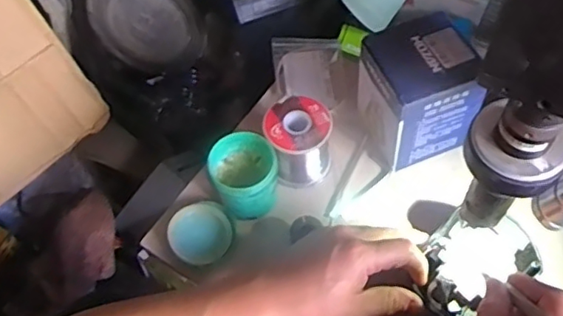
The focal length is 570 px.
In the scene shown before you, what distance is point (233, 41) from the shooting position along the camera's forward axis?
1.094 meters

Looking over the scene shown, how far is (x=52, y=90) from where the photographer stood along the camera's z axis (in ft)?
2.511

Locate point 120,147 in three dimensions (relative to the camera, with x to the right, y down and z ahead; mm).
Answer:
(-287, -19, 1020)

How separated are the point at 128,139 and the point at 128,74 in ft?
0.381

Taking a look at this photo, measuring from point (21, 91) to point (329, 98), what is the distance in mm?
413

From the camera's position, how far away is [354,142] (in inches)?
23.18

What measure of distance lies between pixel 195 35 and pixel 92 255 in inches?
16.63

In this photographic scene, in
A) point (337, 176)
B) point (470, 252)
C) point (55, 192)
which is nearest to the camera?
point (470, 252)

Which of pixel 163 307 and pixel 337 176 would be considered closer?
pixel 163 307

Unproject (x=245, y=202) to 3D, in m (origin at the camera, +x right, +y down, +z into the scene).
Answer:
(-0.032, 0.040, 0.519)

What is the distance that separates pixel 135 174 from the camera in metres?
1.016

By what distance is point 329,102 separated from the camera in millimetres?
617

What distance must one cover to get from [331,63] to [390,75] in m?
0.157

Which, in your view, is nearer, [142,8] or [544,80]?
[544,80]

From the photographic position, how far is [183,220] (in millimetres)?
539

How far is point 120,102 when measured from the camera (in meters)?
1.021

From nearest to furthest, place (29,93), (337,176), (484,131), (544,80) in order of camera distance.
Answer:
(544,80) → (484,131) → (337,176) → (29,93)

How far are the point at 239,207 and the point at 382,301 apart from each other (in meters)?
0.153

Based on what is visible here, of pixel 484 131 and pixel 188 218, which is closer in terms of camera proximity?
pixel 484 131

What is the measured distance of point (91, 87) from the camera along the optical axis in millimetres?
790

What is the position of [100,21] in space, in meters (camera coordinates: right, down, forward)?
(-0.295, -0.223, 0.938)

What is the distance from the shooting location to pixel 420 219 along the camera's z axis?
0.534 m

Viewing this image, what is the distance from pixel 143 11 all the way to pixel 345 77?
0.507 meters
